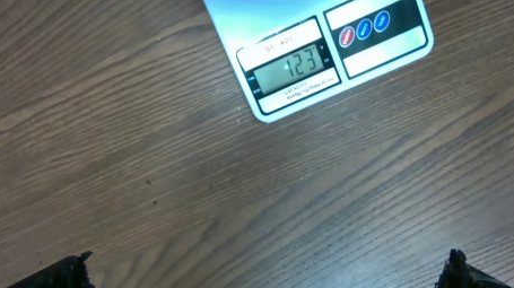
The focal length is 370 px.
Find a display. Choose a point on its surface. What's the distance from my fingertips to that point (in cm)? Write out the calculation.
Where the fingertips would meet: pixel (266, 278), depth ≈ 9.5 cm
Display: pixel (297, 64), depth ≈ 28.8 cm
Ahead = object depth - fingertip depth = 28.8 - 9.5 = 19.3 cm
Right of the fingertips ≈ 2.2 cm
Down from the fingertips ≈ -10.0 cm
Total distance = √(ahead² + right² + down²) = √(19.3² + 2.2² + (-10.0)²) = 21.8 cm
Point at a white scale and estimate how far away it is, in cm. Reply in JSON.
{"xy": [320, 33], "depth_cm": 28.2}
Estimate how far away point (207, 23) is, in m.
0.303
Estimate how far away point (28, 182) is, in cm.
32.5
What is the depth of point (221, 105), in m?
0.311
